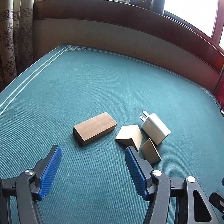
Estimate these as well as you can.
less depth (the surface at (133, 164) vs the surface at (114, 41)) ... The surface at (133, 164)
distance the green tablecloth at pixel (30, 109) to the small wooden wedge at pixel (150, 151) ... 20 centimeters
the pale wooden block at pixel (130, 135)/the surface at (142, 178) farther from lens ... The pale wooden block at pixel (130, 135)
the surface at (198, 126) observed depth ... 27 centimeters
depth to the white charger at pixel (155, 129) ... 19 centimeters
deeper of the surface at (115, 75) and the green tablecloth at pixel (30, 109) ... The surface at (115, 75)
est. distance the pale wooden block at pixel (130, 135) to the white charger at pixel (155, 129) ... 5 centimeters
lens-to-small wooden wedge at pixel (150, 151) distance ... 16 centimeters
